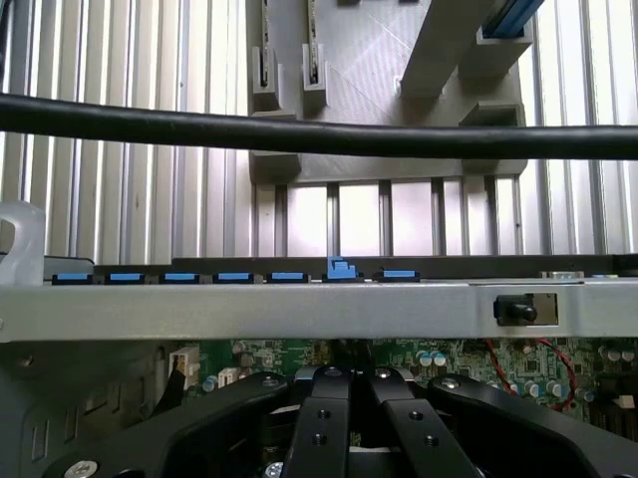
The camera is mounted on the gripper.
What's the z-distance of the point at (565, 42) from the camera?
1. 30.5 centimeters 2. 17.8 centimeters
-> 1. 30.5 centimeters
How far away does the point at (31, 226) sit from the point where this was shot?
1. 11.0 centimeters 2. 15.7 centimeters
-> 2. 15.7 centimeters
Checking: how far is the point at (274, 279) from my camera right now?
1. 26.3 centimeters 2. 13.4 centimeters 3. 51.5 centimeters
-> 2. 13.4 centimeters
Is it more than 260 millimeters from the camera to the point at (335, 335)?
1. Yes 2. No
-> 2. No
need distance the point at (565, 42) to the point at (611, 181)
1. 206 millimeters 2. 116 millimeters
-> 2. 116 millimeters
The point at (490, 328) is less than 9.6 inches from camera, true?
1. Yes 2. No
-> 1. Yes
